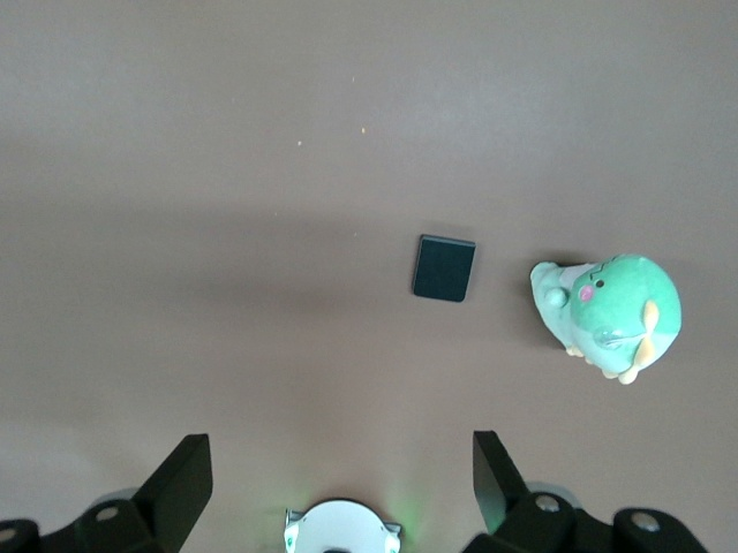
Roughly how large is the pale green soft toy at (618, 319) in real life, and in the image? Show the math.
Physical span: about 15.6 cm
Edge pixels: (547, 326), (681, 313)
Span in the image = sqrt((681 - 547)^2 + (326 - 313)^2) = 135 px
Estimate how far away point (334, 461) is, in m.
0.69
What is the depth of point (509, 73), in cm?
53.8
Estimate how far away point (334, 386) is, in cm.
66.0
